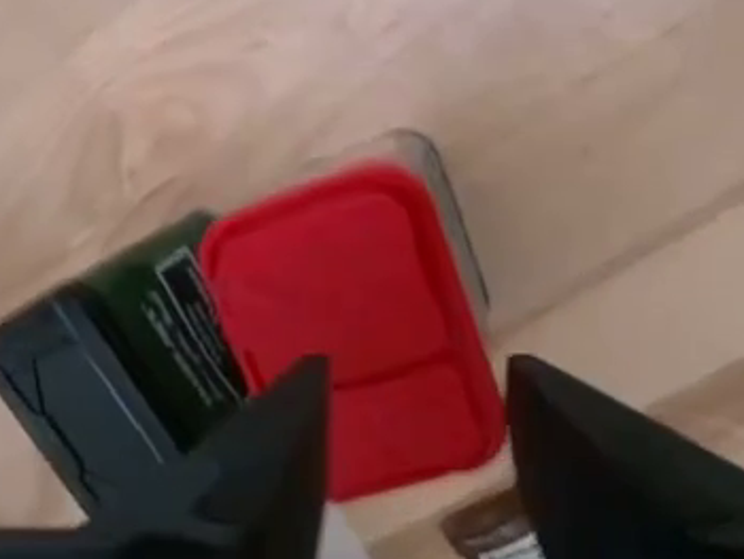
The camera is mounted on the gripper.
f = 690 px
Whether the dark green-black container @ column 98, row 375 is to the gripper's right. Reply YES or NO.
NO

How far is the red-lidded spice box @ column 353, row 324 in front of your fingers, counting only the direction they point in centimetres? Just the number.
2.3

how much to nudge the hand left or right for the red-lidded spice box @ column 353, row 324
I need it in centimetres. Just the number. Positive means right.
-0.9

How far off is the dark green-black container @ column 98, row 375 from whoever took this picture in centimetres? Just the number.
14.4

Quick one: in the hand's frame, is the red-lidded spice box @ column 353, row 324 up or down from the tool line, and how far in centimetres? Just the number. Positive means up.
0.1

